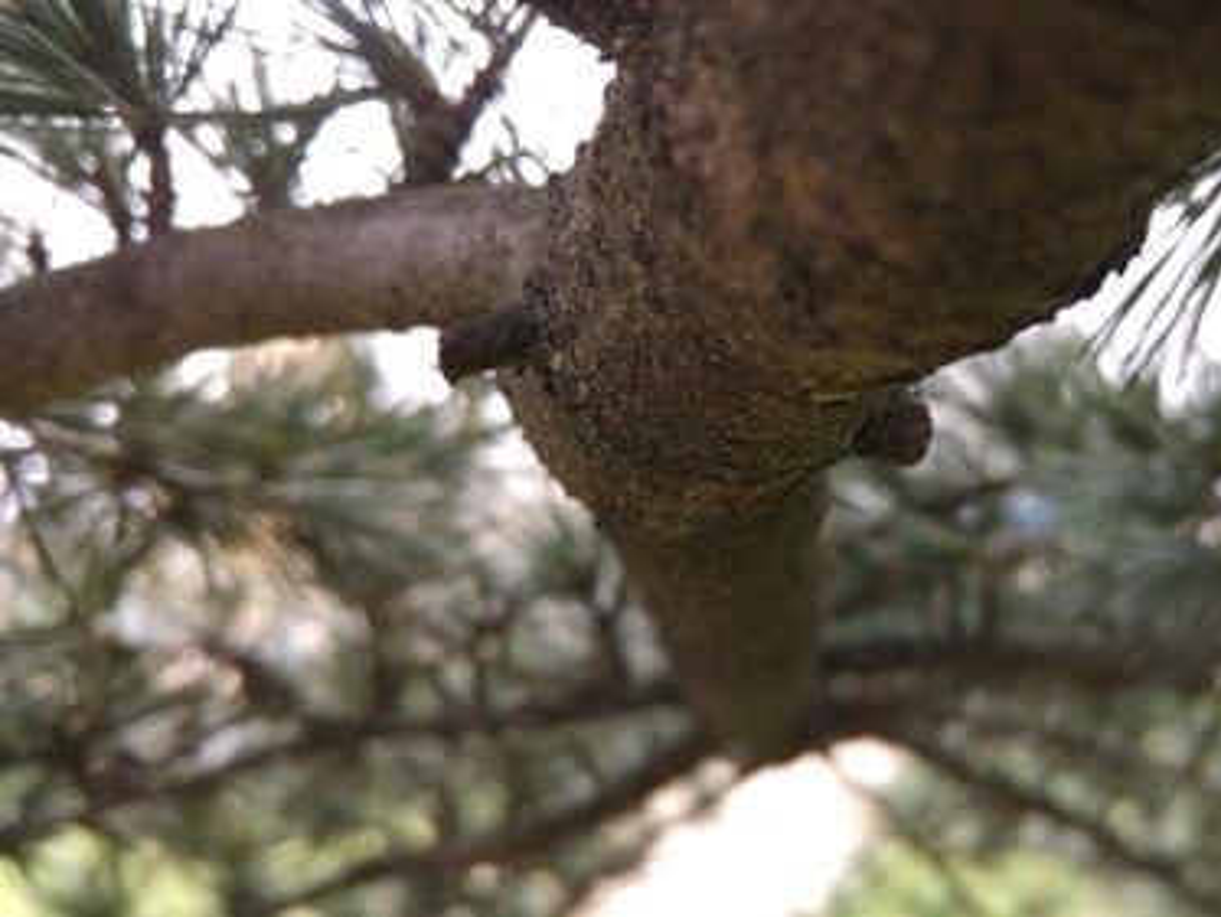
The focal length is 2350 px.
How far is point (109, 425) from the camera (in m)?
0.896
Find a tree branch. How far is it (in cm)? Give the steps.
Pixel: (520, 833)
Edge pixels: (262, 912), (713, 752)
Span in pixels = sqrt((713 - 262)**2 + (912 - 752)**2) = 479 px
Actual span ~ 22.0 cm
Depth = focal length * actual span / span in pixels = 2350 * 22.0 / 479 = 107.9 cm
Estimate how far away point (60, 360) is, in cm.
73.3
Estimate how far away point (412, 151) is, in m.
0.743
